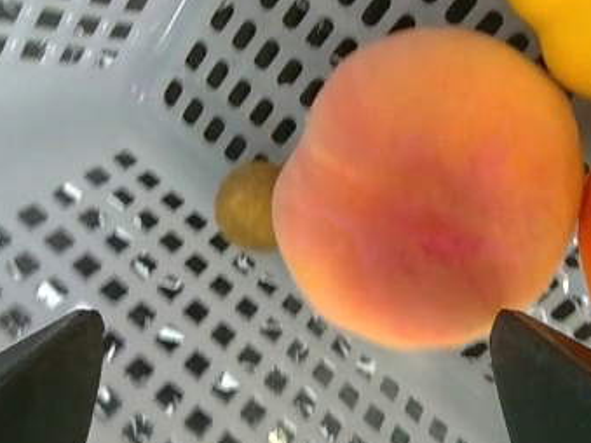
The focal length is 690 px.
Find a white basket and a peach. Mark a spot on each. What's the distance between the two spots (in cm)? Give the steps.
White basket: pixel (2, 75), depth ~ 18.9 cm
Peach: pixel (427, 187), depth ~ 15.0 cm
Offset across the image ~ 11.6 cm
Depth offset = 18.9 - 15.0 = 3.9 cm
Straight-line distance = sqrt(offset across the image**2 + depth offset**2) = sqrt(11.6**2 + 3.9**2) = 12.2 cm
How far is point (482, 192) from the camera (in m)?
0.149
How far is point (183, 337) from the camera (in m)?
0.186
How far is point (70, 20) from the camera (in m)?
0.197
